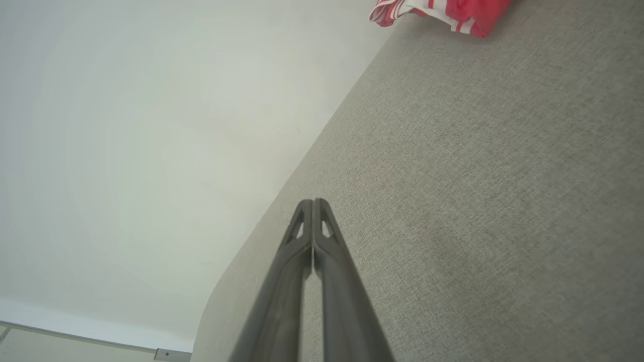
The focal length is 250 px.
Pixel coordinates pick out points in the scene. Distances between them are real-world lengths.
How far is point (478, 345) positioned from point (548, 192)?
0.291 feet

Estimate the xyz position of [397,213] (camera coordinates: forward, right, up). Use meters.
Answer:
(0.206, 0.062, -0.011)

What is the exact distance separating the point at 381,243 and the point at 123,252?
2.860 ft

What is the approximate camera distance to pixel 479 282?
138 mm

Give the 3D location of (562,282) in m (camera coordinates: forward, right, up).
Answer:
(0.110, 0.110, -0.038)

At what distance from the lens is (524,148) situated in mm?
145

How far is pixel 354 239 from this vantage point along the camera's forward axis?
0.240 m

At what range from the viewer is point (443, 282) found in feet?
0.505

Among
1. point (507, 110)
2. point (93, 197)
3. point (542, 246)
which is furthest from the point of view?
point (93, 197)

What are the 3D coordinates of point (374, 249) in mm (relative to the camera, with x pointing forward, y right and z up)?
(212, 43, -42)

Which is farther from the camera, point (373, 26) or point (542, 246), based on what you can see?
point (373, 26)

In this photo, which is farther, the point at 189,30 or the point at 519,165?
the point at 189,30

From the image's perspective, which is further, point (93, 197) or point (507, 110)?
point (93, 197)

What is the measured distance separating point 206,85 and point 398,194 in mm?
507

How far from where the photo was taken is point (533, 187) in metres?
0.133

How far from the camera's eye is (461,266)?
14.9cm

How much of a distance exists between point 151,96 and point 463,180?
627mm

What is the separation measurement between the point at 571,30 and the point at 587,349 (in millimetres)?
184

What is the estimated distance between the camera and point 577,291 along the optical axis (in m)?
0.105

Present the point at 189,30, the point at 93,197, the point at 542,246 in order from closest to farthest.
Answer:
1. the point at 542,246
2. the point at 189,30
3. the point at 93,197

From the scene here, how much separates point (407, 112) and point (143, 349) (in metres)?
1.386

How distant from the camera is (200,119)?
1.850 feet

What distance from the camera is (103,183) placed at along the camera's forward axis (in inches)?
24.56
